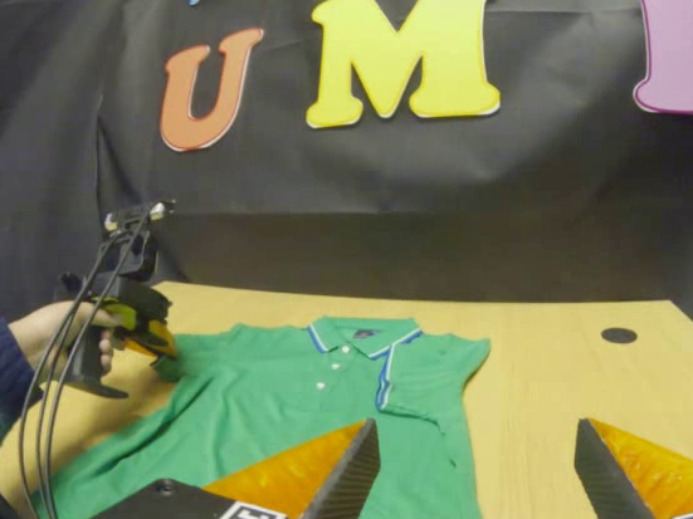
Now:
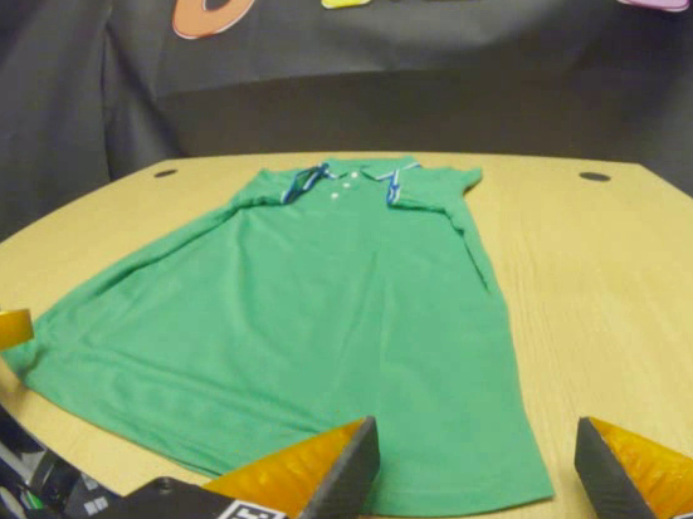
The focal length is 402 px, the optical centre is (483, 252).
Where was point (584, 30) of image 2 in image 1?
[604, 153]
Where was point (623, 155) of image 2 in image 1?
[653, 293]
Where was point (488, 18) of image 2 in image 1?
[492, 145]
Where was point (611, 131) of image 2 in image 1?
[642, 269]
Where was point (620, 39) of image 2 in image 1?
[646, 158]
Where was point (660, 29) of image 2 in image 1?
[691, 138]
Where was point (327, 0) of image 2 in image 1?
[312, 118]
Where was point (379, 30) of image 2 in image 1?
[370, 160]
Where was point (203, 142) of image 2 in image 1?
[202, 271]
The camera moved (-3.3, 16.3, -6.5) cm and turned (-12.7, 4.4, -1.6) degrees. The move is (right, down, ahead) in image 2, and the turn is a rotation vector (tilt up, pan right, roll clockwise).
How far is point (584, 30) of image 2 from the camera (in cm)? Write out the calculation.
In image 1: (604, 153)
Lens distortion: too large to triangulate
Depth by eye ≈ 61.8 cm
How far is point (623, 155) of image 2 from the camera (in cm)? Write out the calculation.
In image 1: (653, 293)
Lens distortion: too large to triangulate
Depth by eye ≈ 75.5 cm
